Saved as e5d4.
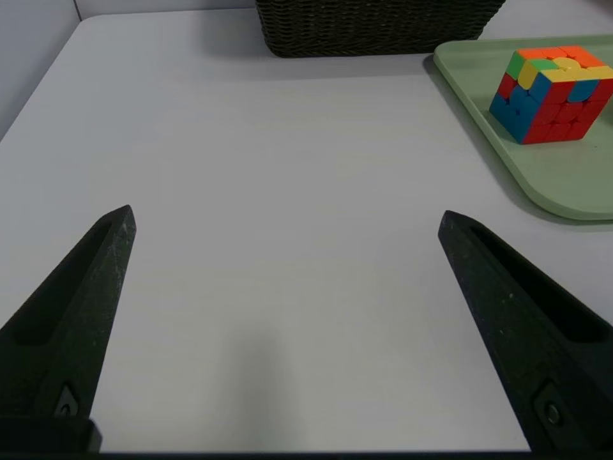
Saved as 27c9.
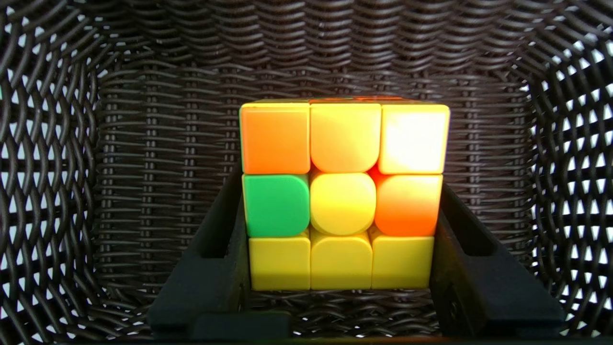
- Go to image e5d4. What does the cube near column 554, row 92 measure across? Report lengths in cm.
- Around 8.0 cm
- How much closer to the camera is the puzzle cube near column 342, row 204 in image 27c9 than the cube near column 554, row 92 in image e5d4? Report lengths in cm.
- 20.8 cm
